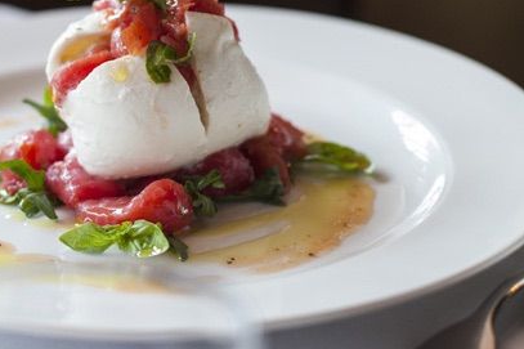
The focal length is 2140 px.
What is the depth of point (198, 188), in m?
0.75
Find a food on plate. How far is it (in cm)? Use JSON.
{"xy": [155, 113], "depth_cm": 75.0}
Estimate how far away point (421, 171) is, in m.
0.77
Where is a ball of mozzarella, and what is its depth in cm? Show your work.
Location: (161, 110)
Endpoints: (63, 117), (264, 89)
Size in the image = sqrt((264 - 63)^2 + (117 - 89)^2) = 203 px
Actual size ≈ 7.2 cm
Distance from the camera = focal length * actual size / size in the image = 2140 * 7.2 / 203 = 75.9 cm
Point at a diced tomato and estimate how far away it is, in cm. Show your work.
Location: (143, 206)
Endpoints: (77, 211), (191, 204)
Size in the image = sqrt((191 - 77)^2 + (211 - 204)^2) = 114 px
Actual size ≈ 3.9 cm
Distance from the camera = focal length * actual size / size in the image = 2140 * 3.9 / 114 = 73.2 cm
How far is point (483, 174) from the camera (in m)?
0.73
